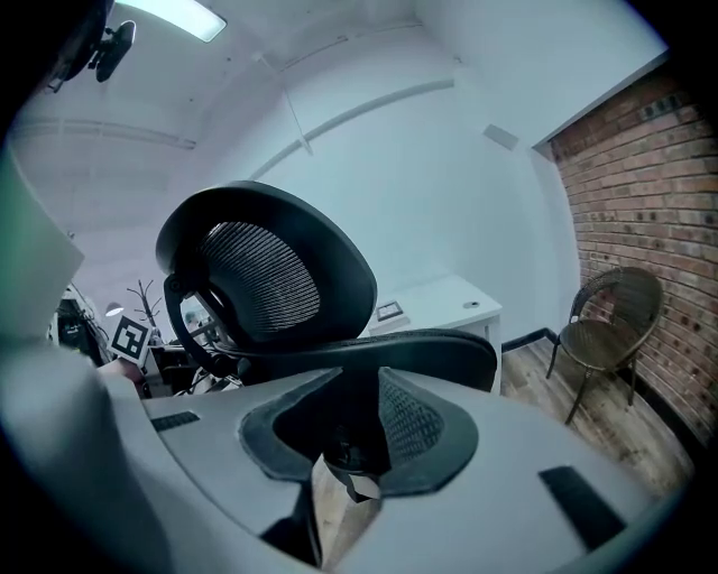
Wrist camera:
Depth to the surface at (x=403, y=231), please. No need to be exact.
around 111 cm
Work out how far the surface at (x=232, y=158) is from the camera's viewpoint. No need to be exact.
around 123 cm
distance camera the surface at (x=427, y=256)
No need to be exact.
around 111 cm
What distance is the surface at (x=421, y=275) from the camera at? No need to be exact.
around 115 cm
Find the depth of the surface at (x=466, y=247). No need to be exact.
around 103 cm
